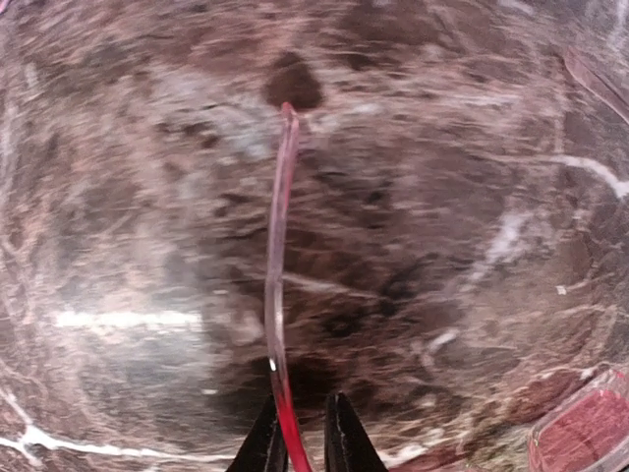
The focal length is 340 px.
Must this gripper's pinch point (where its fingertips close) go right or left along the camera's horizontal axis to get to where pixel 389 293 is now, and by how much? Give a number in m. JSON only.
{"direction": "right", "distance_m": 0.024}

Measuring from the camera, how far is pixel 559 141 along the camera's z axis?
0.088 m

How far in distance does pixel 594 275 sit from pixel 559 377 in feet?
0.152

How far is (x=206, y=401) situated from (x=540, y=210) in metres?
0.126

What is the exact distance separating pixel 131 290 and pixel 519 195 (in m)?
0.122

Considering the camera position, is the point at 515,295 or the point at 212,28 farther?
the point at 515,295

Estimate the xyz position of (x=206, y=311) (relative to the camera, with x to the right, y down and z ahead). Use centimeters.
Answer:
(-2.8, 2.1, 9.2)

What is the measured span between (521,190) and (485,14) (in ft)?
0.186

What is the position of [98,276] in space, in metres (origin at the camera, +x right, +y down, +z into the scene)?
(-0.062, 0.012, 0.088)

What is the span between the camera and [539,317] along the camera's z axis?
10.0 cm

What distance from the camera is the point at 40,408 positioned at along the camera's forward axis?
0.098 m

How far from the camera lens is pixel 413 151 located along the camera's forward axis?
86mm

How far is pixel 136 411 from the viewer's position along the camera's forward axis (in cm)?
9.9

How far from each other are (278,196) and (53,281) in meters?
0.079

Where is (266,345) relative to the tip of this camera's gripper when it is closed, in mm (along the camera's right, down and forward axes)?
(-12, -20, 2)

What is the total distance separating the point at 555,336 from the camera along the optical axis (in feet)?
0.339

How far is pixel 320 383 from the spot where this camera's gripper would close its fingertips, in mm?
9

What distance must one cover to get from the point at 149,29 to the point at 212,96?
0.029 meters

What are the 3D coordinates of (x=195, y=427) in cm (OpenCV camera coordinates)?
(-3.9, 6.7, 10.1)

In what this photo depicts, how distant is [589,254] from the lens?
0.097 metres

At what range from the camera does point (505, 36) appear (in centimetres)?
8.0

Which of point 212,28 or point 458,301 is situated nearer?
point 212,28

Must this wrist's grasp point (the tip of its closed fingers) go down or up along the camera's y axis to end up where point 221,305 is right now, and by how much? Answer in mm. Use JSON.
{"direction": "up", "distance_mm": 33}

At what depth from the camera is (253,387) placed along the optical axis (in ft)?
0.323
